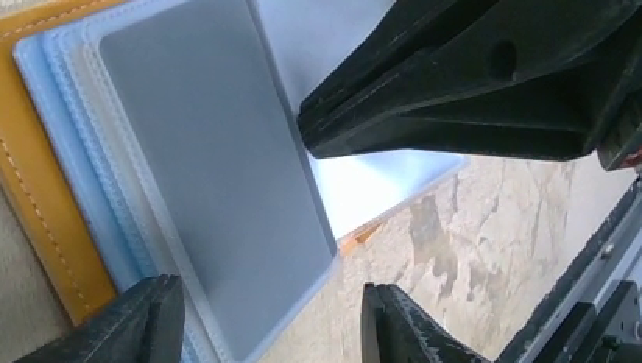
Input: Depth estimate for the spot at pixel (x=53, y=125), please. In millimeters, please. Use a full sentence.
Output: The photo places the spot at pixel (x=53, y=125) at a depth of 135 mm.
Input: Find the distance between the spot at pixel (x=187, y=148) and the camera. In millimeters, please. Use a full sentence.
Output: In this image, the depth of the spot at pixel (x=187, y=148) is roughly 158 mm.
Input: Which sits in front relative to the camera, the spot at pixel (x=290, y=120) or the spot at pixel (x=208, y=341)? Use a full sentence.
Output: Comparing the spot at pixel (x=290, y=120) and the spot at pixel (x=208, y=341), the smaller distance from the camera belongs to the spot at pixel (x=208, y=341).
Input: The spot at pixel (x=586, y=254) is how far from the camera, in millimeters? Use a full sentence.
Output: The distance between the camera and the spot at pixel (x=586, y=254) comes out to 449 mm.
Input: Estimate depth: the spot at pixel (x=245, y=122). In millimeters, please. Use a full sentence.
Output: Judging by eye, the spot at pixel (x=245, y=122) is 174 mm from the camera.
